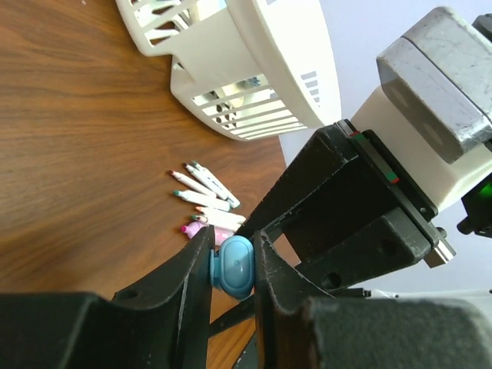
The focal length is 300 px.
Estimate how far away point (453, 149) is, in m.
0.097
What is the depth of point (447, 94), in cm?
8.8
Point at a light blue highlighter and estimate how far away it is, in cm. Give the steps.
Pixel: (231, 264)
Endpoints: (232, 236), (232, 296)
Size in the image = 296 - 236 = 60 px
True size ≈ 2.3 cm
Depth = focal length × true size / size in the image = 300 × 2.3 / 60 = 11.5 cm
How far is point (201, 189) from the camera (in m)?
0.376
